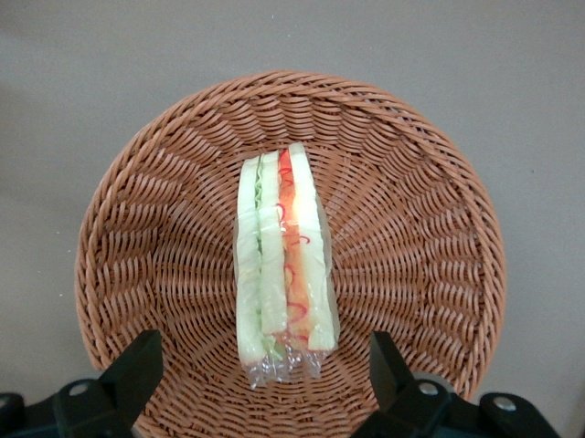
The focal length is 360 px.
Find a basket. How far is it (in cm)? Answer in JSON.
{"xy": [419, 274], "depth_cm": 28.0}
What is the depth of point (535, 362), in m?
0.304
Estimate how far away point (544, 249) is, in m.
0.294
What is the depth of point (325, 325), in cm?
17.0
